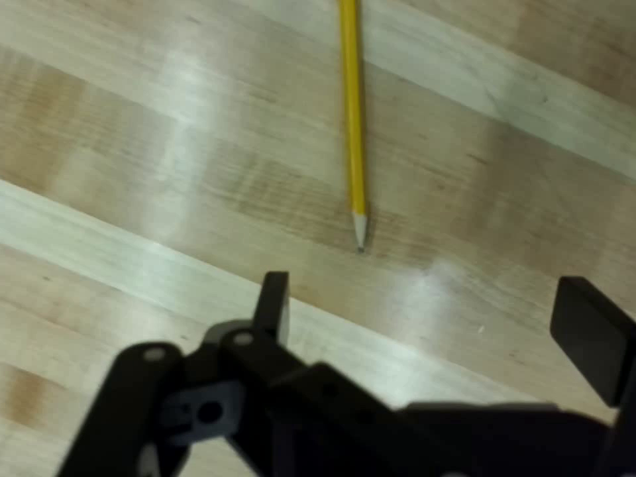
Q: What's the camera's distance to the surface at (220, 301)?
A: Approximately 22.1 cm.
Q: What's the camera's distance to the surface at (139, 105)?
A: Approximately 20.8 cm.
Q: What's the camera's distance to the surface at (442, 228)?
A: Approximately 21.1 cm.
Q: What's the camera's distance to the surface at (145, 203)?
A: Approximately 21.5 cm.
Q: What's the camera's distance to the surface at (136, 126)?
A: Approximately 21.0 cm.
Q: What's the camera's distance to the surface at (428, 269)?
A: Approximately 21.5 cm.
